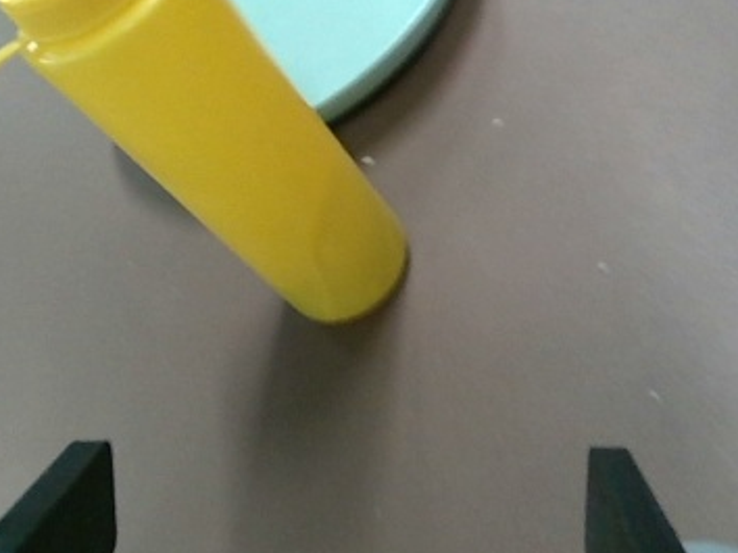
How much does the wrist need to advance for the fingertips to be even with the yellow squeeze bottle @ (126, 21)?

20 mm.

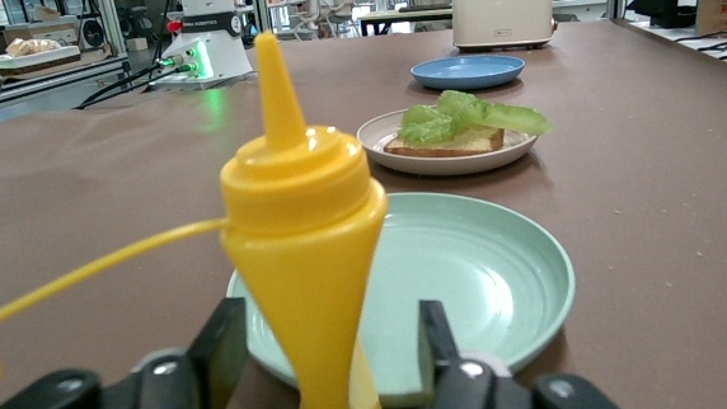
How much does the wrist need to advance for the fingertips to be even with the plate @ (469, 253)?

164 mm.

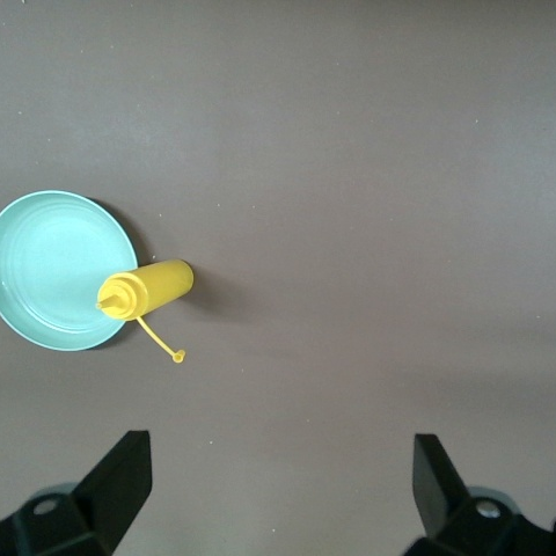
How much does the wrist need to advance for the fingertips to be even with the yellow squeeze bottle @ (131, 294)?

247 mm.

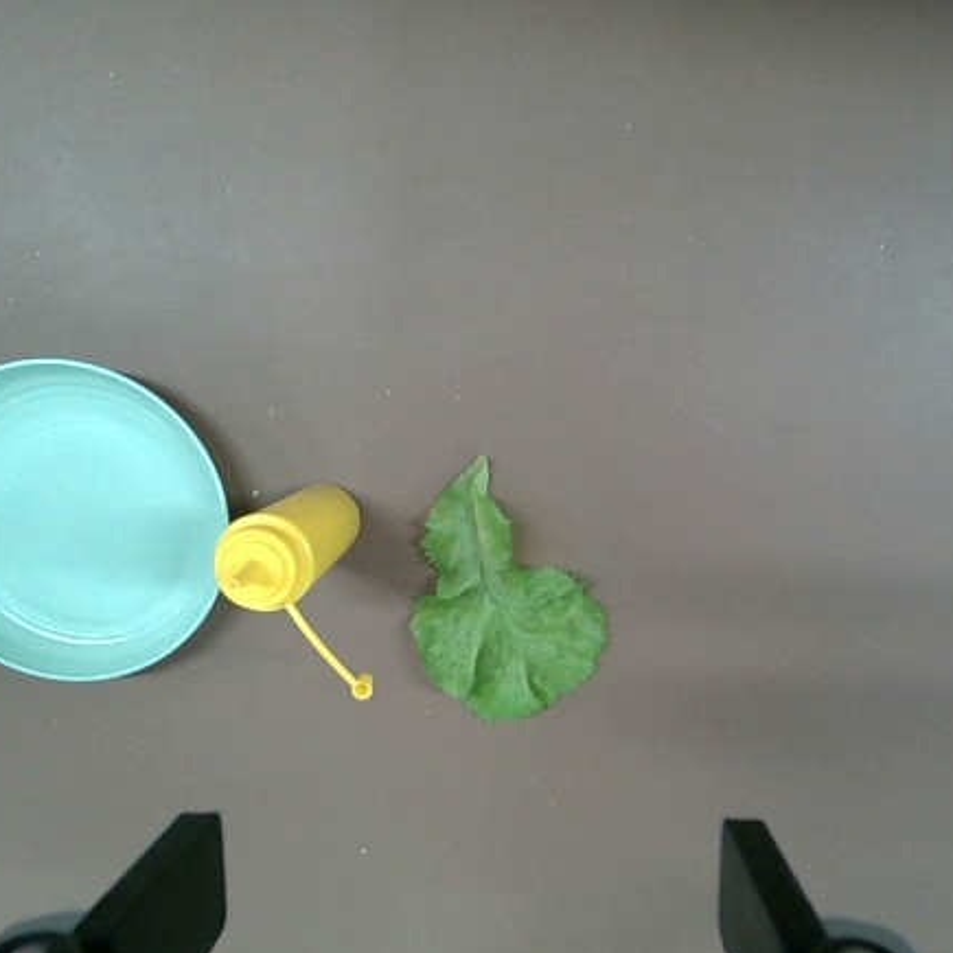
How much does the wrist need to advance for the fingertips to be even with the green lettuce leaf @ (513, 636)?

379 mm.

